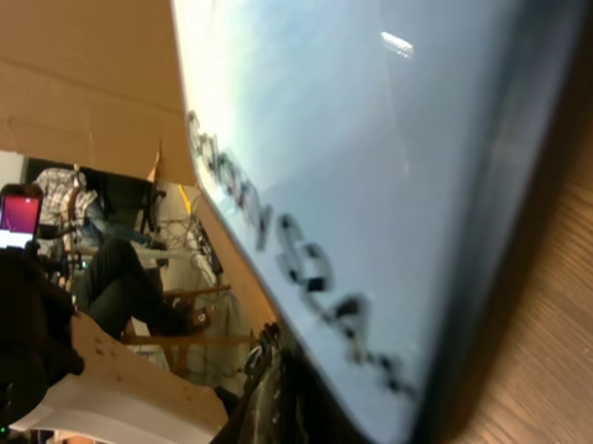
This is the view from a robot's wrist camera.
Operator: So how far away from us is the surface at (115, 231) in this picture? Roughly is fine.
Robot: Approximately 343cm
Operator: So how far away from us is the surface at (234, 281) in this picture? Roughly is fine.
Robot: Approximately 72cm
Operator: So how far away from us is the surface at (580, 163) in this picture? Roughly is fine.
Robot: Approximately 30cm
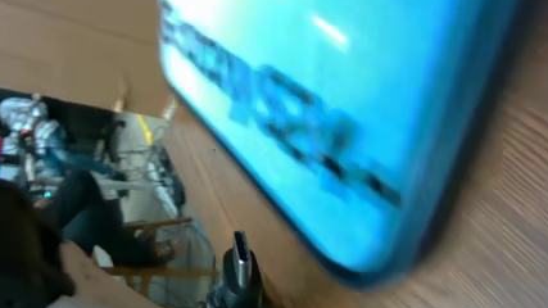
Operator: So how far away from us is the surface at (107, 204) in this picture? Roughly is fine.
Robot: Approximately 200cm
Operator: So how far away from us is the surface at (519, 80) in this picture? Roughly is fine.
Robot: Approximately 35cm
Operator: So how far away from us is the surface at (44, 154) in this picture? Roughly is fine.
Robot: Approximately 344cm
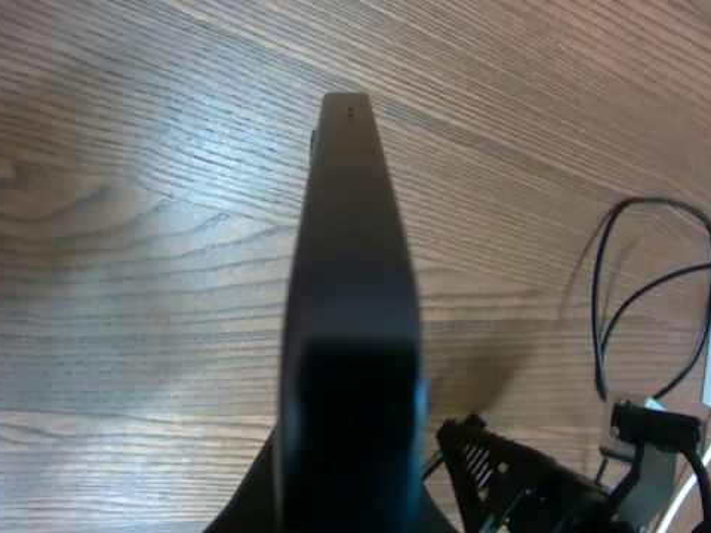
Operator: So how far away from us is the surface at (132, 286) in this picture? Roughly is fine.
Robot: Approximately 24cm
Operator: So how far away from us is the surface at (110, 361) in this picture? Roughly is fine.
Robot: Approximately 24cm
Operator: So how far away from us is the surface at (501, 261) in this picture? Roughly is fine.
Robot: Approximately 37cm
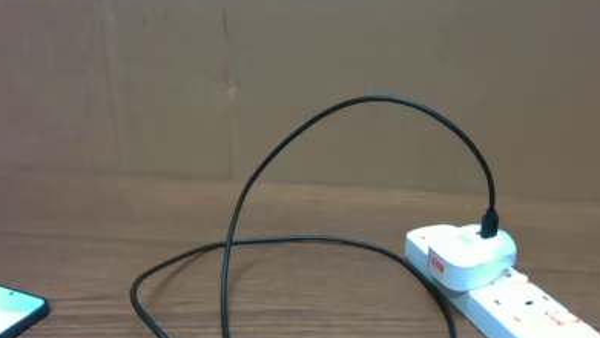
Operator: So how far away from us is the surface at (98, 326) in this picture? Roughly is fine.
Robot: Approximately 39cm
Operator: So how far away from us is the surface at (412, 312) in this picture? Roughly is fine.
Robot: Approximately 39cm
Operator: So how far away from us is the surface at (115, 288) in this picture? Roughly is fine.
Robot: Approximately 44cm
